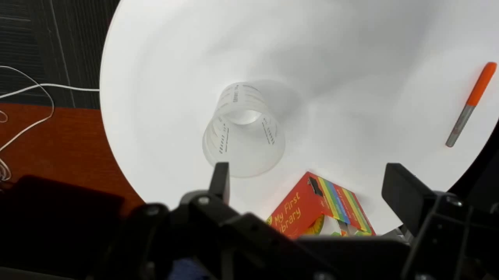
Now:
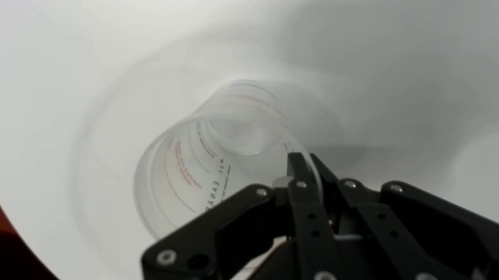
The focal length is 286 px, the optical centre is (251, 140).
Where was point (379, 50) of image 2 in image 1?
[336, 70]
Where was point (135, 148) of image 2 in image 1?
[191, 123]
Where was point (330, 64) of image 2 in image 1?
[306, 77]
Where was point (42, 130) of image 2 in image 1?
[138, 112]
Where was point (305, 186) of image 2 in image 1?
on the gripper
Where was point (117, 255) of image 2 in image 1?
[175, 186]
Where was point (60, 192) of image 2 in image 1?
[145, 148]
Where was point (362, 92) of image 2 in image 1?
[325, 93]
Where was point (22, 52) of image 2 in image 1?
[132, 70]
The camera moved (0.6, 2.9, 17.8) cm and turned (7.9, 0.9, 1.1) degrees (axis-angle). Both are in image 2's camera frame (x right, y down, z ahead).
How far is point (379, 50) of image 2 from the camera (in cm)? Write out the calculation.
Match in image 1: (336, 70)
Lens distortion: small
Without the rotation = (336, 70) rotated by (-7.9, -0.9, -1.1) degrees = (328, 109)
Parallax in y = 109 - 50 = 59 px
Pixels from centre = 109 - 140 = -31 px
Depth = (focal length * move down - pixels from centre * move ahead) / parallax = (286 * 2.9 - (-31) * 17.8) / 59 = (829.4 - (-551.8)) / 59 = 1381.2 / 59 = 23.4 cm
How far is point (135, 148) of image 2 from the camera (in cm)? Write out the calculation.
Match in image 1: (191, 123)
Lens distortion: small
Without the rotation = (191, 123) rotated by (-7.9, -0.9, -1.1) degrees = (186, 164)
Parallax in x = 186 - 135 = 51 px
Pixels from centre = 186 - 251 = -65 px
Depth = (focal length * move right - pixels from centre * move ahead) / parallax = (286 * 0.6 - (-65) * 17.8) / 51 = (171.6 - (-1157)) / 51 = 1328.6 / 51 = 26.1 cm
